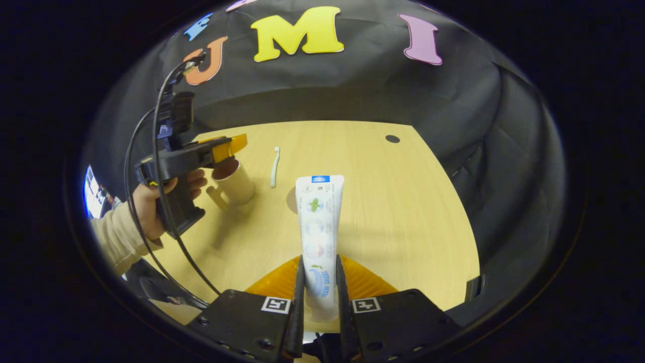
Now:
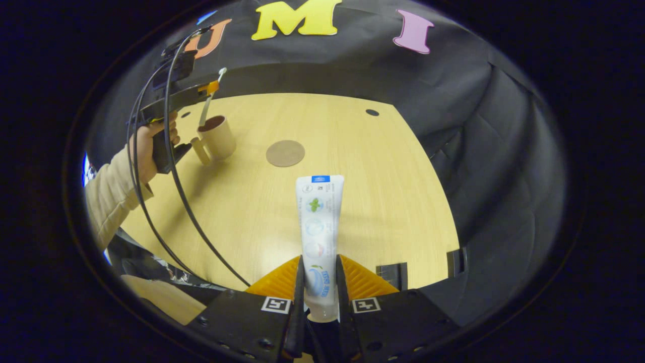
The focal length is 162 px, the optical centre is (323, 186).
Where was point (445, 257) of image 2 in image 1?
[465, 286]
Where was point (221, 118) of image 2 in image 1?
[236, 162]
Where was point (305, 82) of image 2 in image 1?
[319, 109]
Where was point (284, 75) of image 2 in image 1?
[297, 101]
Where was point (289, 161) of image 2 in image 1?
hidden
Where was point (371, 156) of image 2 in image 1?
[397, 193]
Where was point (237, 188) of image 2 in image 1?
[260, 237]
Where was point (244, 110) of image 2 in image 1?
[259, 143]
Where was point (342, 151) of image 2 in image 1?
[367, 191]
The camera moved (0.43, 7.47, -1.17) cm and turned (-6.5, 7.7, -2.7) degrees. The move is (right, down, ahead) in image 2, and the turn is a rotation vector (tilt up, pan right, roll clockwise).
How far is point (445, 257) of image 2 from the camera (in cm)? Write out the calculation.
In image 1: (465, 286)
Lens distortion: too large to triangulate
Depth ≈ 26.0 cm
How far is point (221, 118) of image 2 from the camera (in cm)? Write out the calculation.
In image 1: (236, 162)
Lens distortion: too large to triangulate
Depth ≈ 29.9 cm
